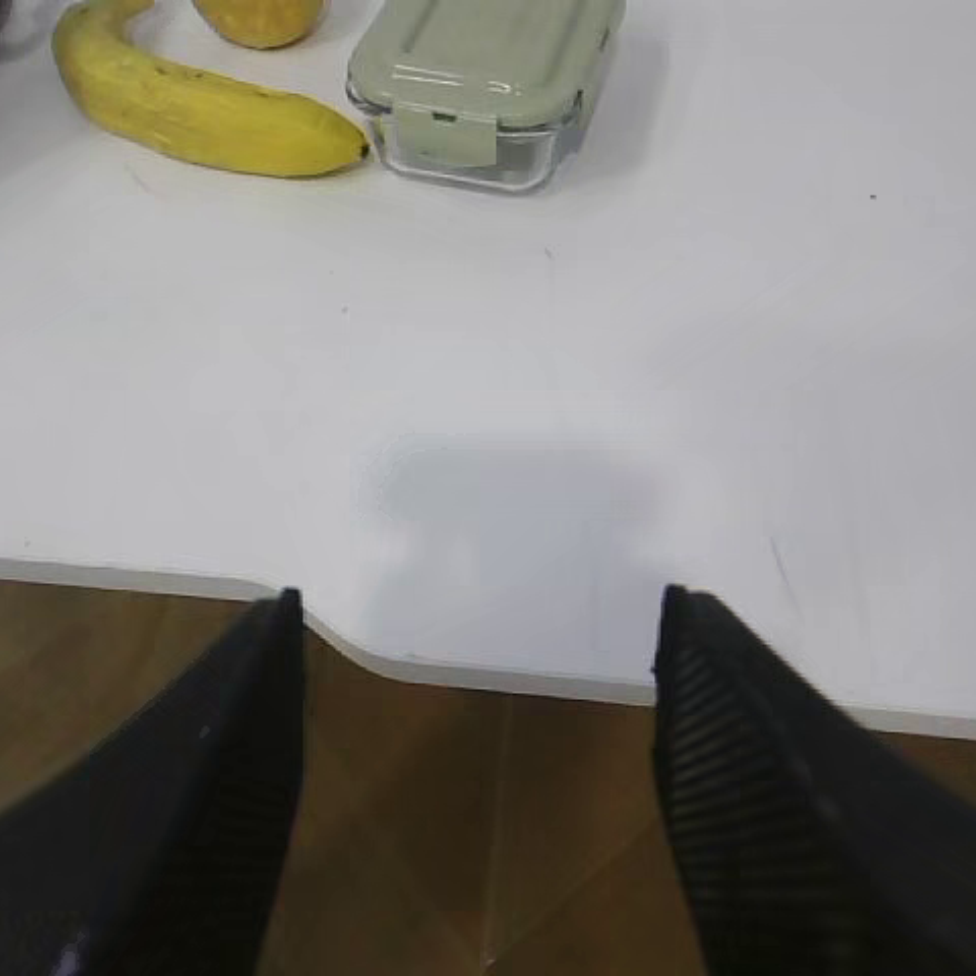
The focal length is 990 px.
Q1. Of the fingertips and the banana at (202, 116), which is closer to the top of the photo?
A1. The banana at (202, 116).

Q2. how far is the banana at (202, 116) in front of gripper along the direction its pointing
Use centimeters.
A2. 37.5cm.

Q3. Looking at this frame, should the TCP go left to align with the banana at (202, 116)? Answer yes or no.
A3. Yes

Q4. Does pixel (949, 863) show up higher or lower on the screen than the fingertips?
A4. Lower.

